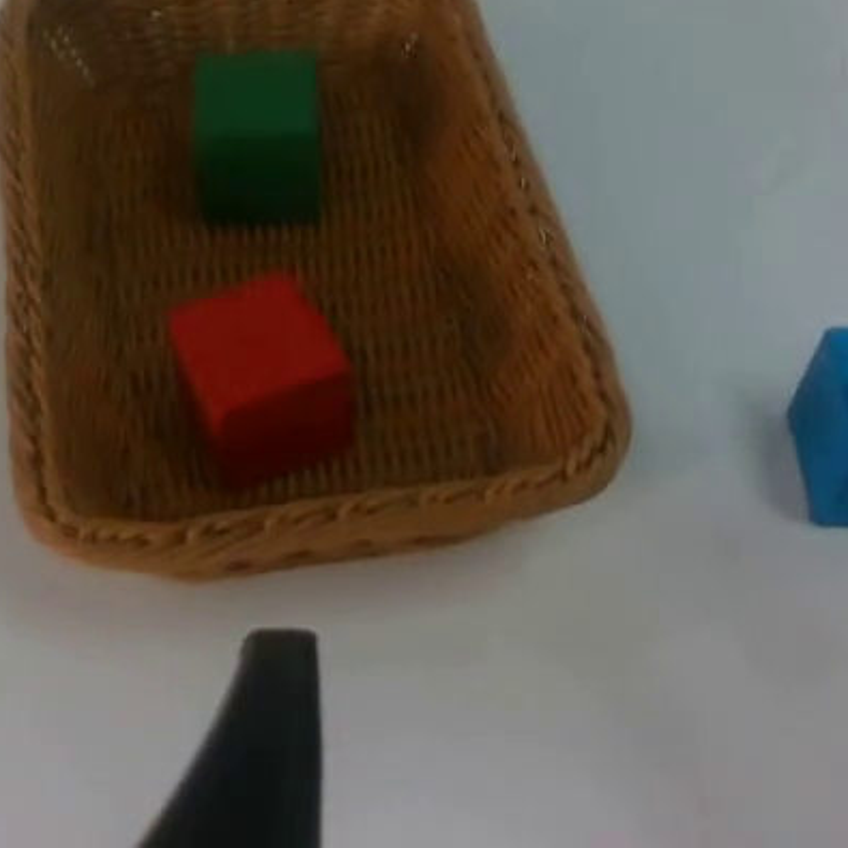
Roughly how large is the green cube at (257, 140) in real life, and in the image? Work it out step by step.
Actual size ≈ 6.8 cm
Edges: (257, 52), (257, 222)
Size in pixels = 222 - 52 = 170 px
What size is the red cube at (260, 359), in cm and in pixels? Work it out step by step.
Actual size ≈ 6.7 cm
Edges: (235, 288), (299, 466)
Size in pixels = √((299 - 235)² + (466 - 288)²) = 189 px
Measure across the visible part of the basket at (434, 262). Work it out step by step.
Actual size ≈ 19.7 cm
Edges: (6, 288), (555, 212)
Size in pixels = √((555 - 6)² + (288 - 212)²) = 554 px
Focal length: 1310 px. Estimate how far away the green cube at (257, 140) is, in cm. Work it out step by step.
Depth = focal length · actual size / size in pixels = 1310 · 6.8 / 170 = 52.4 cm
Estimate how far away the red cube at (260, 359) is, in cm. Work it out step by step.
Depth = focal length · actual size / size in pixels = 1310 · 6.7 / 189 = 46.4 cm
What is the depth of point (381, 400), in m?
0.49
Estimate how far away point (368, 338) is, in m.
0.51
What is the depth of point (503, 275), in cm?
48.3
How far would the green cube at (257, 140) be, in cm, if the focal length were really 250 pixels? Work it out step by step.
Depth = focal length · actual size / size in pixels = 250 · 6.8 / 170 = 10.0 cm
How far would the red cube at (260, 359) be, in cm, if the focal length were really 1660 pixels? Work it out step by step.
Depth = focal length · actual size / size in pixels = 1660 · 6.7 / 189 = 58.8 cm
